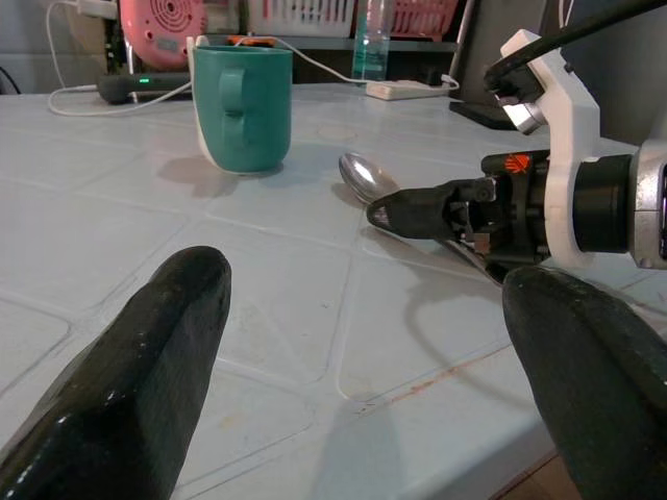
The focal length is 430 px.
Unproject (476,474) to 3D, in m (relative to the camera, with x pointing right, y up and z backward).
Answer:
(0.048, -0.077, -0.145)

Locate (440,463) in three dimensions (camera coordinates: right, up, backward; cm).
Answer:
(3.3, -6.9, -13.7)

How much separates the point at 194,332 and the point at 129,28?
0.594m

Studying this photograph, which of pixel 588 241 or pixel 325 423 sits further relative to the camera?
pixel 588 241

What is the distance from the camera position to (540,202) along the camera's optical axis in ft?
0.638

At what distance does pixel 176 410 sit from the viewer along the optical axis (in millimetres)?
70

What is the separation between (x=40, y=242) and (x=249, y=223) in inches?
4.61

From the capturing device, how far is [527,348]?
8.7cm

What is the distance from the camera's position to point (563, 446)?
2.97 inches

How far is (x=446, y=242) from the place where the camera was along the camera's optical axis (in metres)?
0.258

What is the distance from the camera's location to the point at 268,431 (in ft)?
0.469

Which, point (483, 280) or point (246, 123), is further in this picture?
point (246, 123)

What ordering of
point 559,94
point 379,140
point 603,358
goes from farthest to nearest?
point 379,140
point 559,94
point 603,358

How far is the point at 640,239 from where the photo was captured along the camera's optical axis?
17.2 centimetres

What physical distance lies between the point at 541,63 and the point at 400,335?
13.8cm

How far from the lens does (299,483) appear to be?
128 mm

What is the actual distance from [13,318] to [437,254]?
0.212 m

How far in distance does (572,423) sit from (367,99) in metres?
0.674

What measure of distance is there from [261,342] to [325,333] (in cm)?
2.8

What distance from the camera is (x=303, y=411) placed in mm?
151

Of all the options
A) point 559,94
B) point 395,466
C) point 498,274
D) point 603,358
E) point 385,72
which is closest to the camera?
point 603,358

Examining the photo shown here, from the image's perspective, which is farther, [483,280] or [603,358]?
[483,280]

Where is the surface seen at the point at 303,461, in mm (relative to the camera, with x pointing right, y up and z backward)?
(-11, -68, -134)
